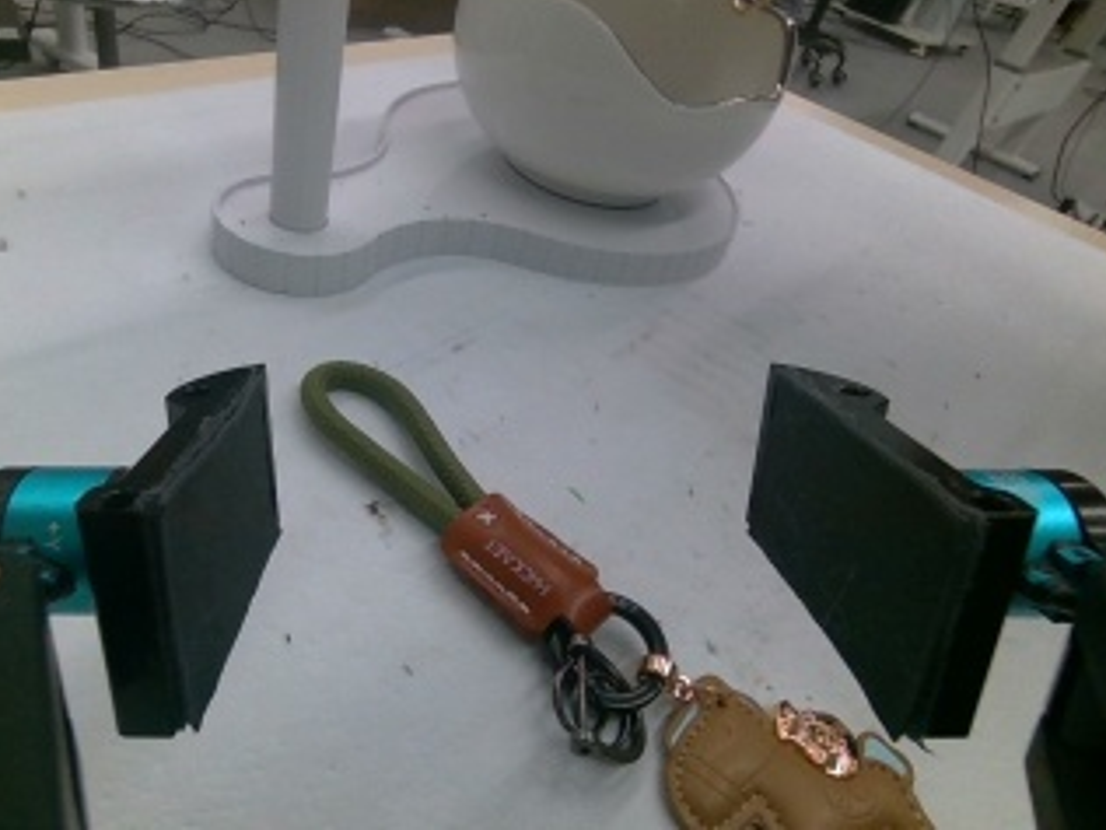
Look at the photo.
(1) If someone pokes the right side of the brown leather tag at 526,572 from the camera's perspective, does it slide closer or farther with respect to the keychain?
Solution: farther
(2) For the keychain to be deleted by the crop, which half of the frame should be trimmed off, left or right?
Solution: right
